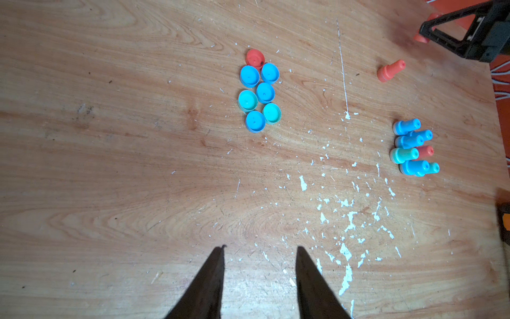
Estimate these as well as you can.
Someone faces the lens and wants the red cap at (255,60). Starting from the orange cap at (386,72), which way should they reach, their left or right?
A: left B: right
B
Would the orange cap at (386,72) have to move rightward in the picture to reach its centre?
A: no B: yes
A
